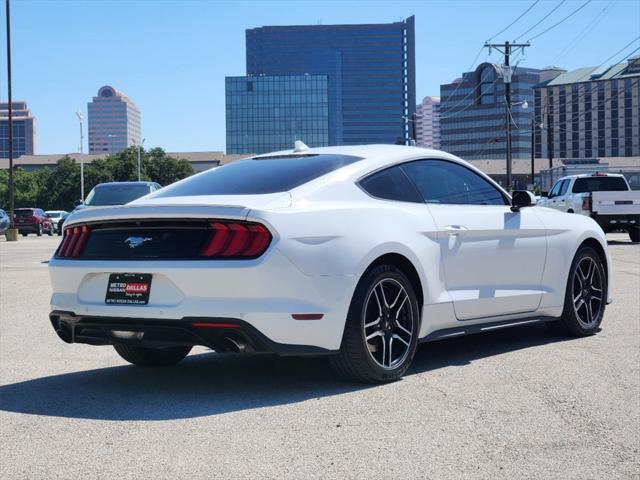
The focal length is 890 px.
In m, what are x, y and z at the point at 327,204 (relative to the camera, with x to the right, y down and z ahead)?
(0.05, -0.21, 5.36)

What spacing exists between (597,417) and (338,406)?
137cm

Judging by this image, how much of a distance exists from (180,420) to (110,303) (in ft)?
3.18

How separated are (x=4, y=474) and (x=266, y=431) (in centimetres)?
125

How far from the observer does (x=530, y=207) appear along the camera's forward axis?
23.3 feet

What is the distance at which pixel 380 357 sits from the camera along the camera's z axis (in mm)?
5512

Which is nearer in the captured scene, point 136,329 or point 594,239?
point 136,329

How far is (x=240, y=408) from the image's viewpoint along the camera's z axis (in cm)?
492

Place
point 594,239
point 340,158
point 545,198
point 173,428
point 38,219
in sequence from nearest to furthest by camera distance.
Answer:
1. point 173,428
2. point 340,158
3. point 594,239
4. point 545,198
5. point 38,219

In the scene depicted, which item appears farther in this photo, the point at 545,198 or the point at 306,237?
the point at 545,198

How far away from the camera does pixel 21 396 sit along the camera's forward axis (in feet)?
17.7

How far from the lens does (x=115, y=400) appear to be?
520 cm

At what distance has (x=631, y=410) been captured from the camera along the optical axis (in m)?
4.79

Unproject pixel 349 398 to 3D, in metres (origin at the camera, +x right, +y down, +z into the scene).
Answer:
(0.17, 0.92, 5.14)

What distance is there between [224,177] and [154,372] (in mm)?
1436

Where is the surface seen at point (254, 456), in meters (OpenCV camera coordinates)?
(-0.29, 0.96, 3.94)

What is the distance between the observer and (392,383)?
5.57 meters

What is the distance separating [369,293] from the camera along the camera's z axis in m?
5.36

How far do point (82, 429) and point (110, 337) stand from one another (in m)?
0.87

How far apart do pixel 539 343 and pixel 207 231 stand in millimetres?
3413

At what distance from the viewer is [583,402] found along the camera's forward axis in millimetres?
4984

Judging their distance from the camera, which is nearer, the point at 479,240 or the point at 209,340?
the point at 209,340

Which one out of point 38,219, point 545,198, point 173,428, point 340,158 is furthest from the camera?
point 38,219
